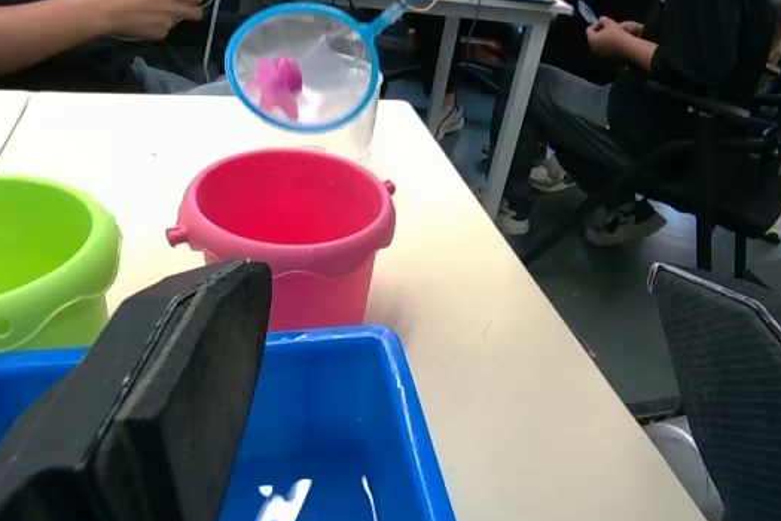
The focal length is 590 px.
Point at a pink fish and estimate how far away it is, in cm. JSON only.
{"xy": [277, 81], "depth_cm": 32.3}
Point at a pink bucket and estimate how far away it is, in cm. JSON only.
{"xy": [336, 203], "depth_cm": 32.4}
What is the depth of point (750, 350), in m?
0.07
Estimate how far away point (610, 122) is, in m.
1.22
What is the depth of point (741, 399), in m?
0.07
